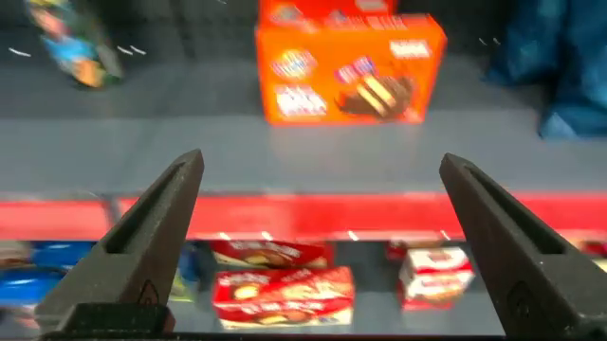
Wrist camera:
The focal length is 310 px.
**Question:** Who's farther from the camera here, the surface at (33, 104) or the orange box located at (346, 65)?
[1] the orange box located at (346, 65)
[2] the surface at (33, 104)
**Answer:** [2] the surface at (33, 104)

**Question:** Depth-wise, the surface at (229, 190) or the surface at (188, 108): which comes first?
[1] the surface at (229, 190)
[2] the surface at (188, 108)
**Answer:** [1] the surface at (229, 190)

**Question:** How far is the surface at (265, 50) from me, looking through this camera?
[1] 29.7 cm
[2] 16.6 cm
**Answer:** [1] 29.7 cm

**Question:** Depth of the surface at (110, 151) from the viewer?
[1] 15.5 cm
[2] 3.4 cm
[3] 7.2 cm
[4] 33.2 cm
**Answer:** [4] 33.2 cm

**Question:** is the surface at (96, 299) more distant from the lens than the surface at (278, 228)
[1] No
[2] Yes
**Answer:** [1] No

